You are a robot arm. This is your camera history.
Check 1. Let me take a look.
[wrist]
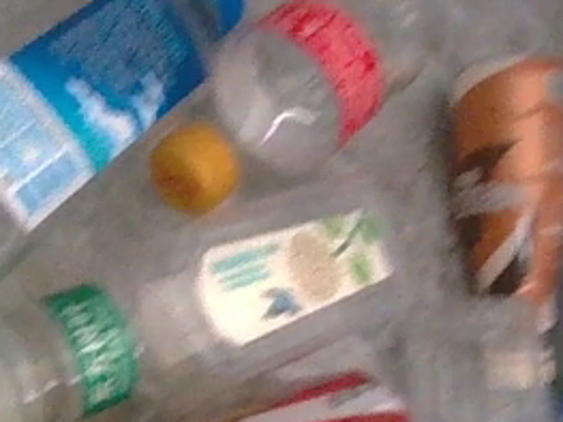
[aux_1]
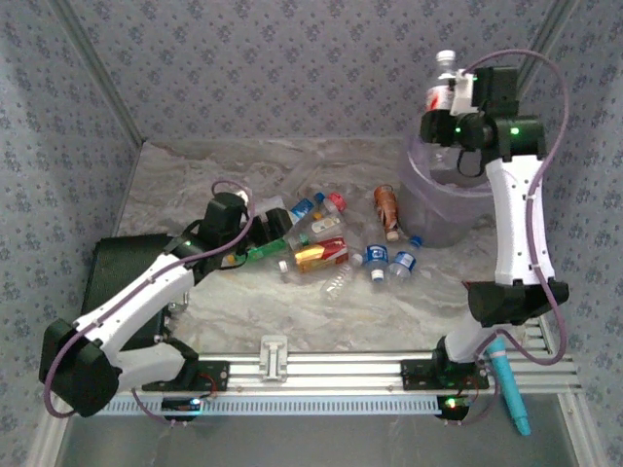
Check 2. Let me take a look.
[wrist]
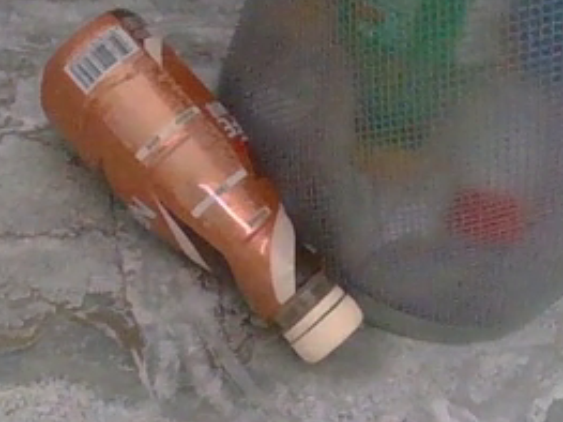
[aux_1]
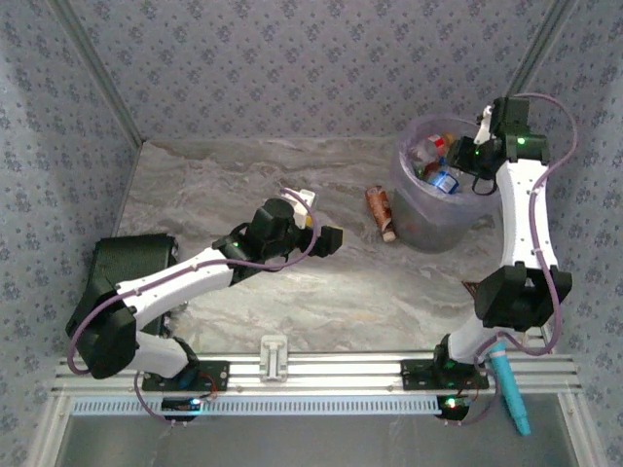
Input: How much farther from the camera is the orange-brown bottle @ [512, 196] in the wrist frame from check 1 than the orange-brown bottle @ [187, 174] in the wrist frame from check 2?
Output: 74mm
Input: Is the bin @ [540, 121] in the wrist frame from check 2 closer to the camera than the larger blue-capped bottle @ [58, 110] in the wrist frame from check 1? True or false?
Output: false
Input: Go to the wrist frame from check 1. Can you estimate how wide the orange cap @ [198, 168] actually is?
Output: 30mm
